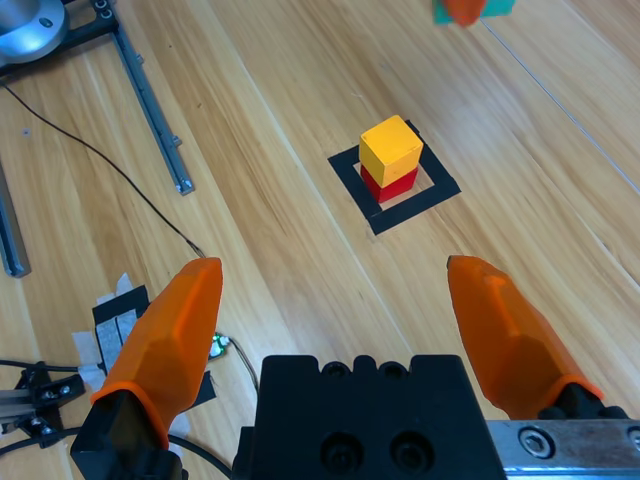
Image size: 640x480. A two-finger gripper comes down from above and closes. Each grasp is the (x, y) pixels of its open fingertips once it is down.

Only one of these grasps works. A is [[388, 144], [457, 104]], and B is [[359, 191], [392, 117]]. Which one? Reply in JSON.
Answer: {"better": "B", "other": "finger_hits_object"}

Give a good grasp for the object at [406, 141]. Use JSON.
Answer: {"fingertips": [[349, 137], [422, 185]]}

